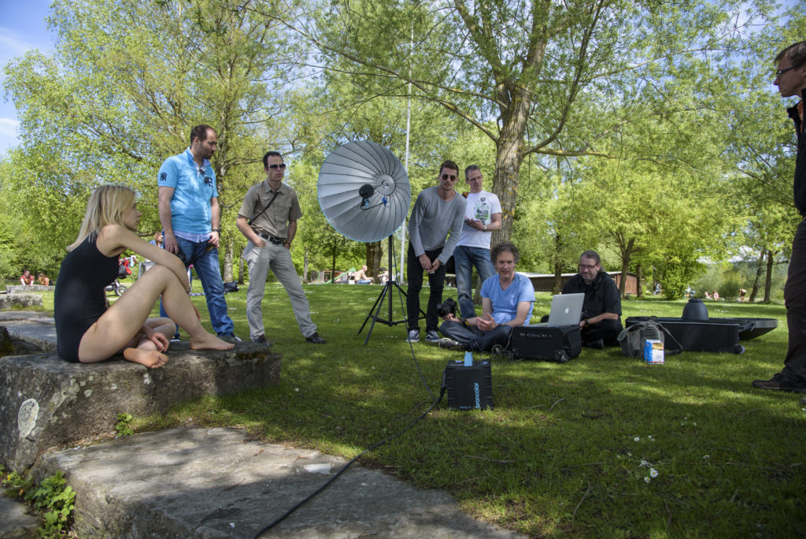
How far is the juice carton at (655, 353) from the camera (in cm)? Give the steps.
Edges: (653, 339), (653, 364)
Real size ≈ 27.6 cm
Apparent size = 364 − 339 = 25 px
Focal length ≈ 510 px
Depth = focal length × real size / apparent size = 510 × 27.6 / 25 = 563.0 cm
